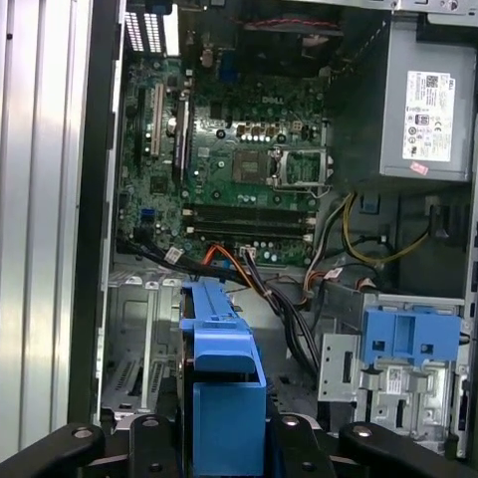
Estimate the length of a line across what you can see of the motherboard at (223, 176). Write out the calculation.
Actual size ~ 20.2 cm
Edge pixels: (218, 242), (232, 78)
Size in the image = sqrt((232 - 218)**2 + (242 - 78)**2) = 165 px
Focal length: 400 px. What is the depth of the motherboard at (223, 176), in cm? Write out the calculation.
Distance from the camera = focal length * actual size / size in the image = 400 * 20.2 / 165 = 49.0 cm
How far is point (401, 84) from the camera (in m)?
0.345
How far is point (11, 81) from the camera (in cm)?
50.4
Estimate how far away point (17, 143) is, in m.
0.505
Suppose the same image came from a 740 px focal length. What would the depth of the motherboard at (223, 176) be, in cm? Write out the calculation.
Distance from the camera = focal length * actual size / size in the image = 740 * 20.2 / 165 = 90.6 cm
